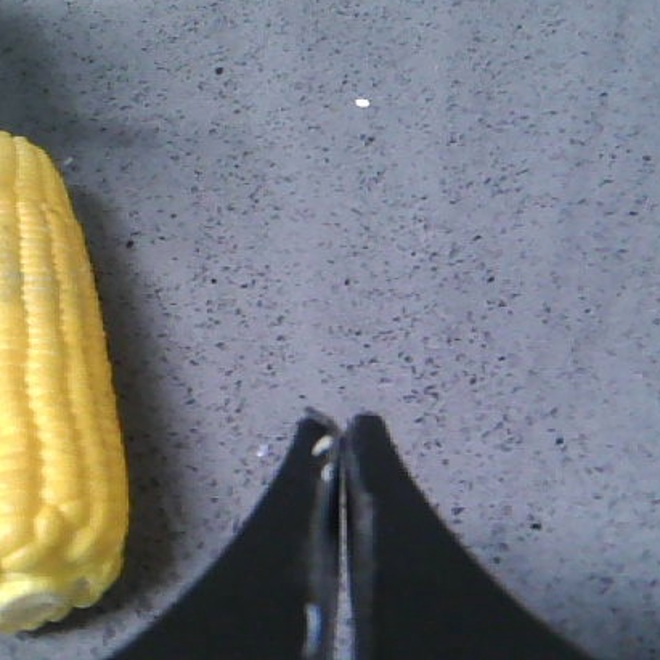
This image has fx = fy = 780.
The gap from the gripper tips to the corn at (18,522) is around 88 millimeters.
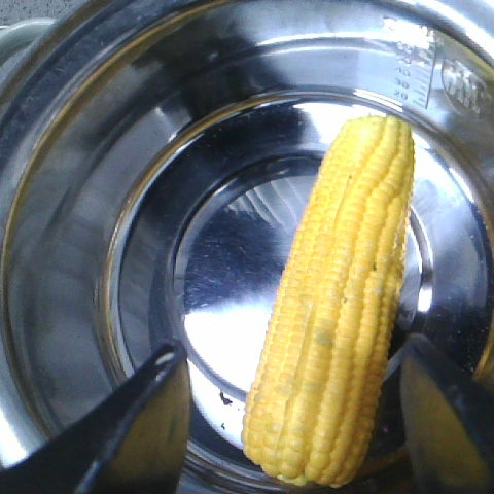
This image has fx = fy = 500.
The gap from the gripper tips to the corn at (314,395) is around 69 millimeters.
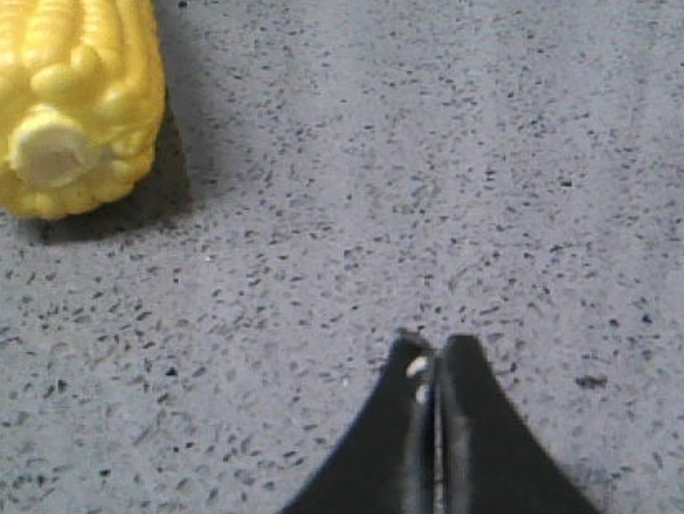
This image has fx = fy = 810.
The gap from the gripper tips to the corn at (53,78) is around 111 millimeters.
